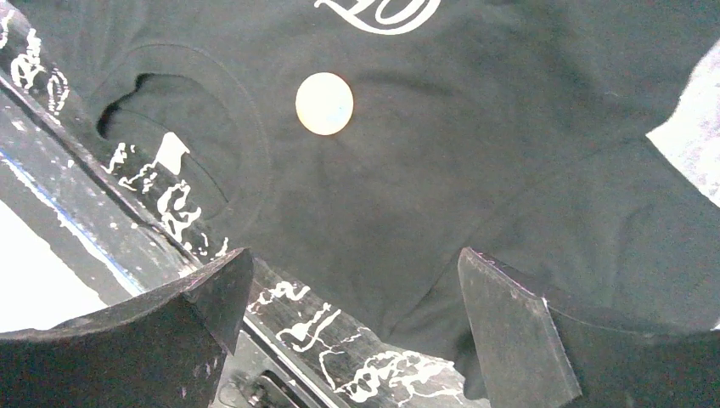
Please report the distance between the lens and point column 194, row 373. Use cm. 9.5 cm
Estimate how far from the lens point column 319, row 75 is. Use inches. 10.5 in
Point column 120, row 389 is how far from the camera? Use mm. 66 mm
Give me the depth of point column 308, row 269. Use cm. 31.2 cm
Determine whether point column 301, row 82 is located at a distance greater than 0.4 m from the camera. No
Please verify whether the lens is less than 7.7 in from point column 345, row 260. No
